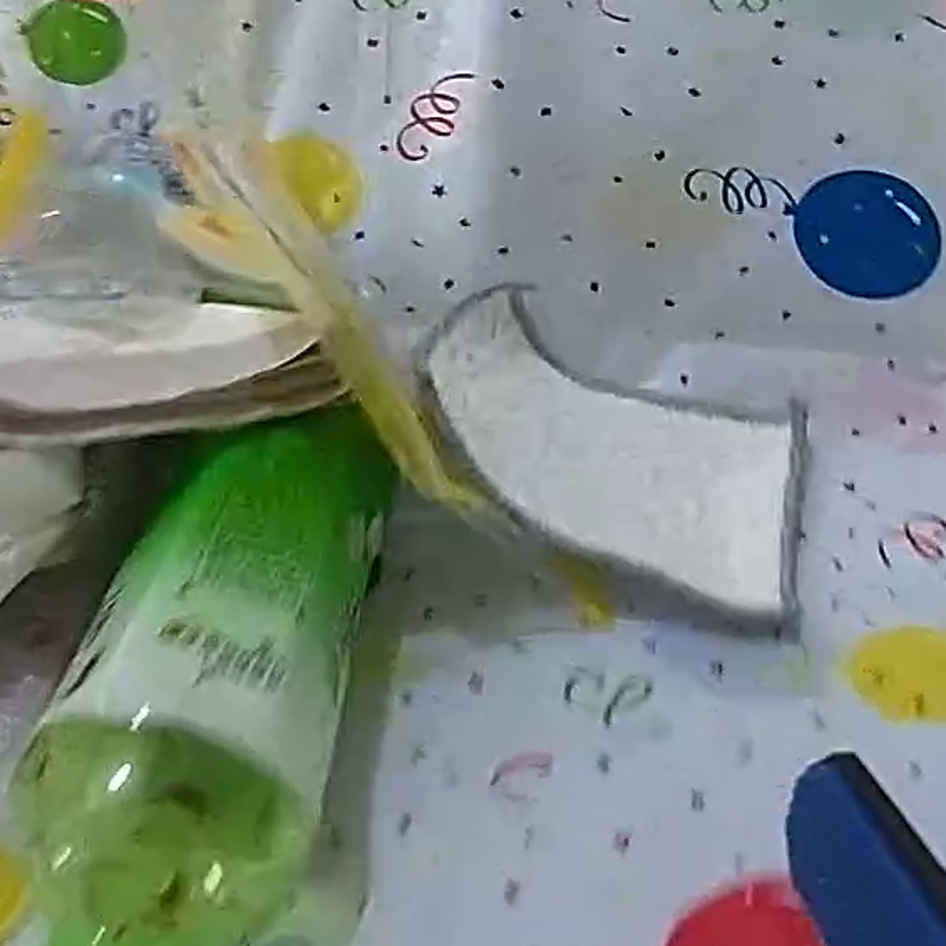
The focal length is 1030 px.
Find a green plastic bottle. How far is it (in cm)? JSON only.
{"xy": [179, 759], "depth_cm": 20.0}
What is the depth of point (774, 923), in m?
0.213
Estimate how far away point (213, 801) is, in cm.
20.8
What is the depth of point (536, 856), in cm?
23.6
